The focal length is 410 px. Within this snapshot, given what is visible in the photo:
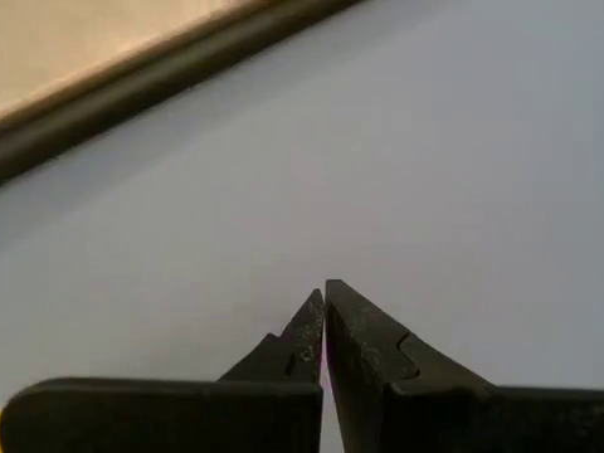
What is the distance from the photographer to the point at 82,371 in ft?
0.513

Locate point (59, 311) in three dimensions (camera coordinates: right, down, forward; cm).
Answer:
(-10.1, 3.5, 16.1)

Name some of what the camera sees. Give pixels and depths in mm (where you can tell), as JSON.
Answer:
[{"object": "dark frame rail", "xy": [58, 126], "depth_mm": 171}, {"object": "tiny purple trinket", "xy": [324, 359]}]

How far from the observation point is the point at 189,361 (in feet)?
0.539

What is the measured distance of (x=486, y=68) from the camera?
0.759 ft

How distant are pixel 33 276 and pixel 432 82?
0.216m

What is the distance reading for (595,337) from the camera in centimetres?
19.5

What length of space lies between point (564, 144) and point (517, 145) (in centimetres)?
2.7

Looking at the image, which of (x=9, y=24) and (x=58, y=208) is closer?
(x=58, y=208)

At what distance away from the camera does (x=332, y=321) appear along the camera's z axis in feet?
0.284

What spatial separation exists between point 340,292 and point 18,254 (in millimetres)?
147

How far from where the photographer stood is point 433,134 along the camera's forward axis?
0.214 m

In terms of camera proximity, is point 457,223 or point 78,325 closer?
point 78,325

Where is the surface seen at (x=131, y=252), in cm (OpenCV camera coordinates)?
(-7.5, 1.1, 17.3)

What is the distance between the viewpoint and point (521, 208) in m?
0.209

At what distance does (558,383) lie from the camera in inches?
7.31

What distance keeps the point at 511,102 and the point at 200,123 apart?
0.544 ft
